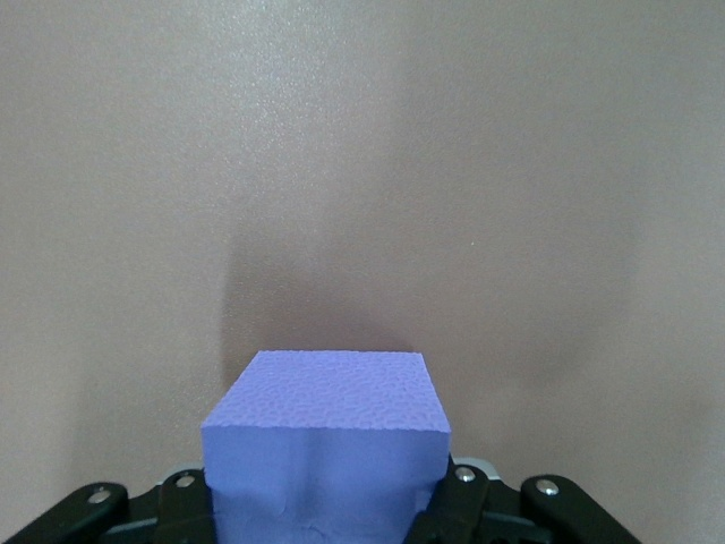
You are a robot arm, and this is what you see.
Question: i need the depth for the surface at <361, 393>
Answer: Approximately 124 millimeters.

Question: From where this photo was taken, how far away is the surface at <155, 33>?
Answer: I'd estimate 150 millimeters.

Question: Does the surface at <245, 399> lie farther from the camera than the surface at <19, 401>?
Answer: no

Question: Camera distance of the surface at <359, 17>?
Answer: Close to 151 millimeters.

Question: Estimate the true distance between the surface at <245, 399> and the surface at <399, 180>.
Answer: 90 millimeters or so.

